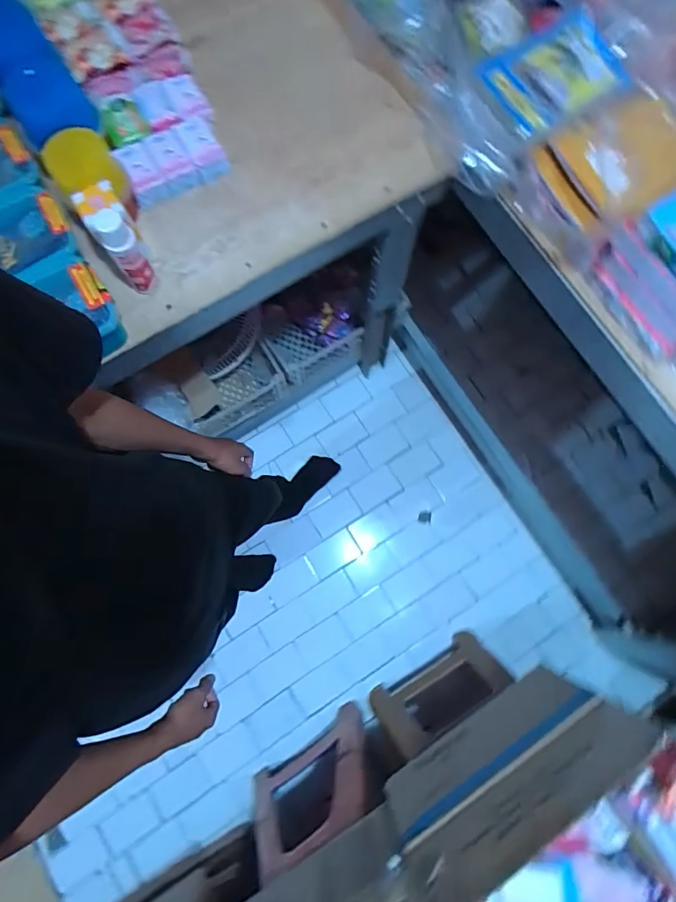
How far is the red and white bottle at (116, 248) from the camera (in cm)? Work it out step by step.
Opposite edges: (98, 211), (153, 287)
Real span ≈ 12.5 cm
Span in the image = √((153 - 98)² + (287 - 211)²) = 94 px
Focal length ≈ 470 px
Depth = focal length × real span / span in the image = 470 × 12.5 / 94 = 62.5 cm
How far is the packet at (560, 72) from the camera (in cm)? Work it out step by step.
Opposite edges: (504, 115), (619, 46)
Real span ≈ 20.1 cm
Span in the image = √((619 - 504)² + (115 - 46)²) = 134 px
Depth = focal length × real span / span in the image = 470 × 20.1 / 134 = 70.5 cm
